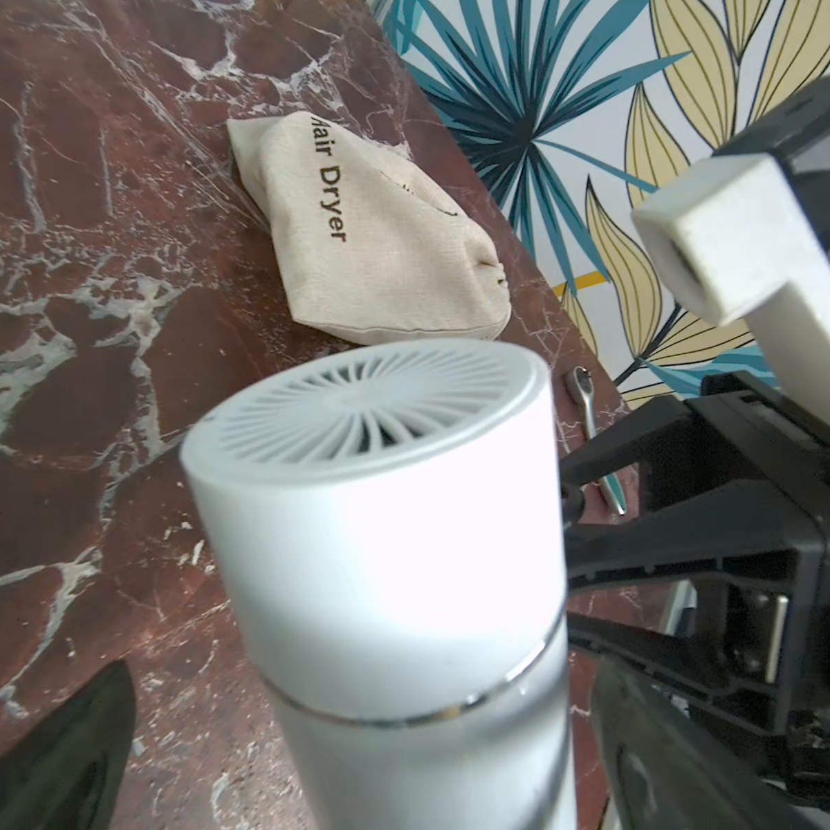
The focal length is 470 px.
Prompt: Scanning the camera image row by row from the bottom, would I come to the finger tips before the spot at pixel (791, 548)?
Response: Yep.

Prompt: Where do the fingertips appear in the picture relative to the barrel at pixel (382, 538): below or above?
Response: Below.

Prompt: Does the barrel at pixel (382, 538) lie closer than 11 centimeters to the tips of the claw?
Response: Yep.

